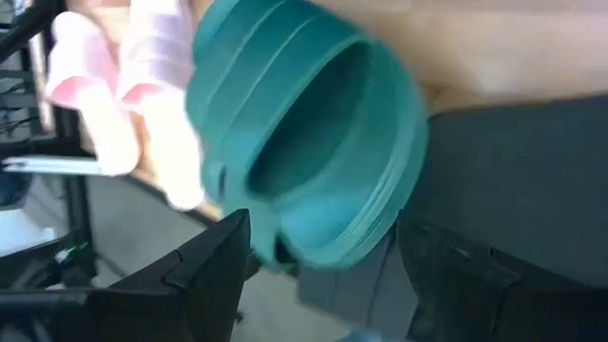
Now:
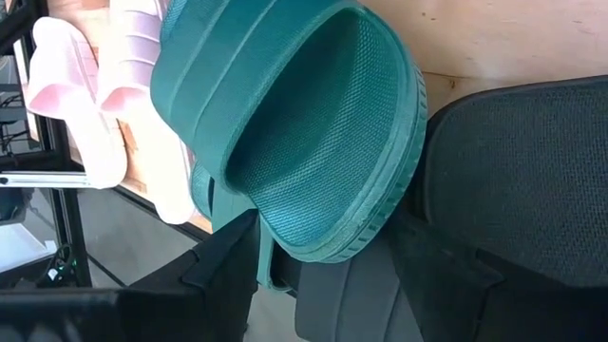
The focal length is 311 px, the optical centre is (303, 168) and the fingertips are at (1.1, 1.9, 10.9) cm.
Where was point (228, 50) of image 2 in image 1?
[255, 71]
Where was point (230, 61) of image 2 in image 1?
[256, 81]
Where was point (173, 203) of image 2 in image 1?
[184, 190]
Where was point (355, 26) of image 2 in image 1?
[365, 56]
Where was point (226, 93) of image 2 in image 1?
[251, 111]
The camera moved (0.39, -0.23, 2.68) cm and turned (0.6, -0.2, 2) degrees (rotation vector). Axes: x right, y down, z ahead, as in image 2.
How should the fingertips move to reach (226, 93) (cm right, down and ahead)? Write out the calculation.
In image 1: (251, 111)
Lens distortion: small
Without the rotation = (251, 111) rotated by (-0.6, 0.2, -2) degrees = (250, 116)
Parallax in x = 250 - 226 = 24 px
Pixels from centre = 250 - 303 = -53 px
Depth = (focal length * move right - pixels from centre * move ahead) / parallax = (311 * 0.39 - (-53) * 2.68) / 24 = (121.29 - (-142.04)) / 24 = 263.33 / 24 = 11.0 cm
Right of the camera = (x - centre x) * depth / focal length = (226 - 303) * 11.0 / 311 = -2.7 cm
Down from the camera = (y - centre y) * depth / focal length = (93 - 168) * 11.0 / 311 = -2.7 cm
Offset = (right, down, depth) - fingertips = (-2.7, -2.7, 11.0) - (1.1, 1.9, 10.9) = (-3.8, -4.6, 0.1) cm
If I closed now, would that point be between the fingertips? no
